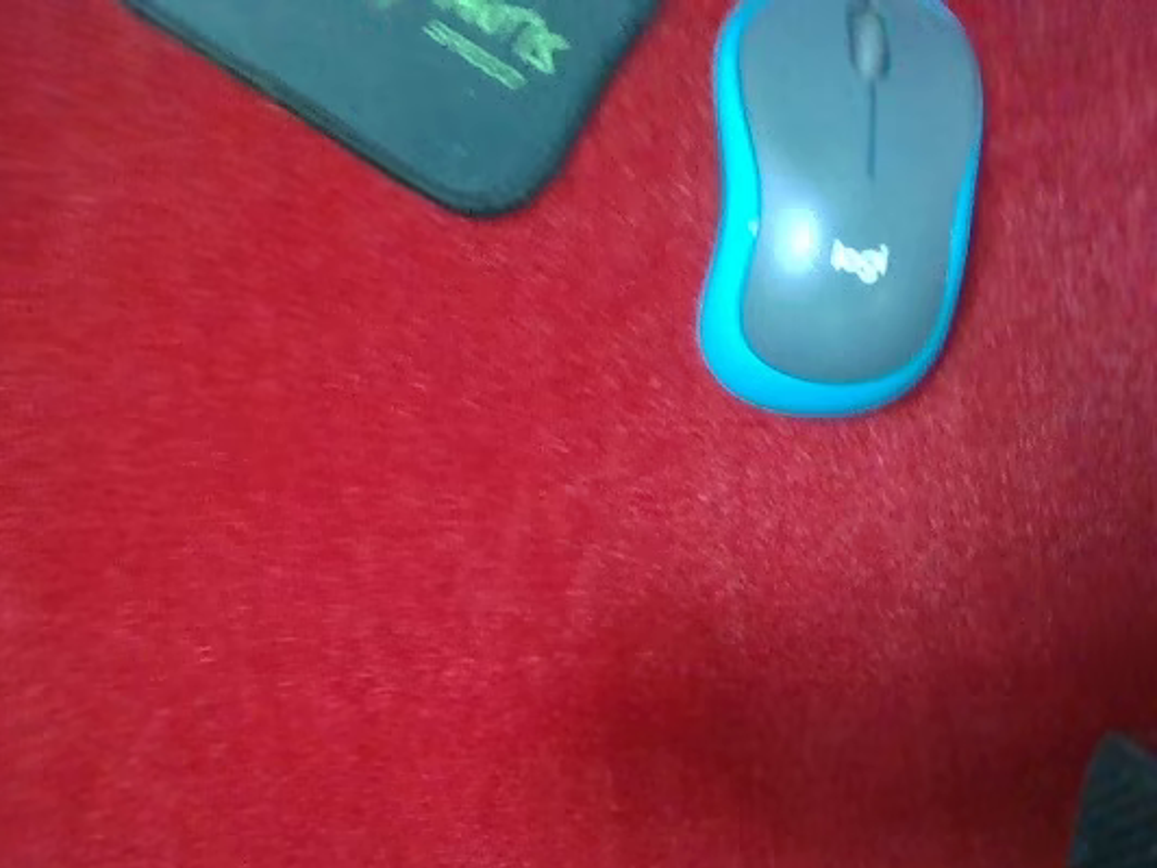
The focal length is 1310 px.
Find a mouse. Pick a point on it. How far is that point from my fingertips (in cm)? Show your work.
Where the fingertips would meet: at (511, 851), depth ≈ 12.4 cm
Mouse: at (849, 98), depth ≈ 27.1 cm
Forward = object depth - fingertip depth = 27.1 - 12.4 = 14.7 cm
Right of the fingertips ≈ 7.3 cm
Down from the fingertips ≈ -11.8 cm
Straight-line distance = sqrt(forward^2 + right^2 + down^2) = sqrt(14.7^2 + 7.3^2 + (-11.8)^2) = 20.2 cm
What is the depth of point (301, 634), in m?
0.310
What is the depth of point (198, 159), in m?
0.299
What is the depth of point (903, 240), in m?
0.271
